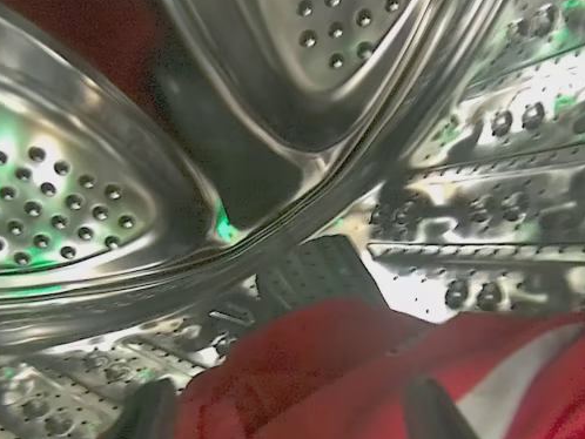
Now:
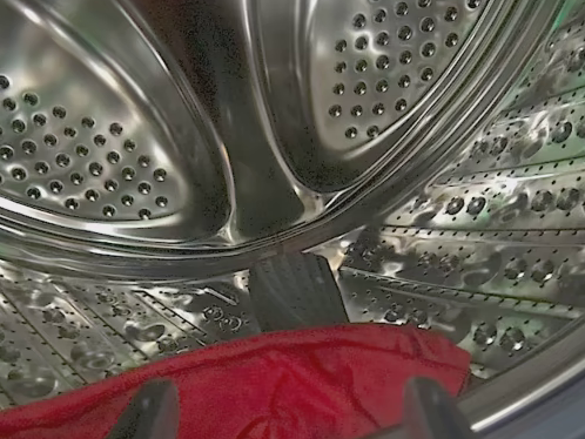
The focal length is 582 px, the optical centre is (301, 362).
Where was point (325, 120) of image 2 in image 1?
[297, 55]
